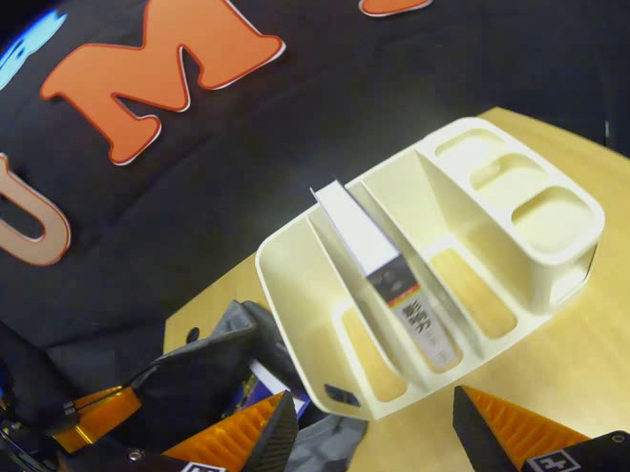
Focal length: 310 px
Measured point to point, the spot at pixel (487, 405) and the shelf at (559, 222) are 23 cm apart.
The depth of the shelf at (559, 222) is 22 cm.
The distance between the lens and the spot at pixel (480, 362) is 29 cm.
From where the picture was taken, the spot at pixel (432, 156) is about 33 cm away.
